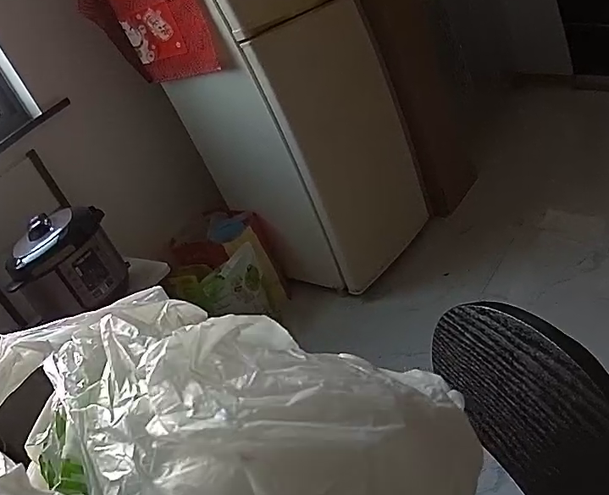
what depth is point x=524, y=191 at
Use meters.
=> The camera is 1.889 meters from point x=524, y=191.
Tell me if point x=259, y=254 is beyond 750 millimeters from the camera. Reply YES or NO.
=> YES.
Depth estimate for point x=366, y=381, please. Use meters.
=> 0.093 meters from the camera.
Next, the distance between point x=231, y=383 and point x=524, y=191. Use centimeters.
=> Looks like 201.0 centimeters.
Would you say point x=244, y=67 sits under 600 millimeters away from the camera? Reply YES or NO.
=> NO.
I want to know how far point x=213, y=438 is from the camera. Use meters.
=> Somewhere near 0.081 meters.
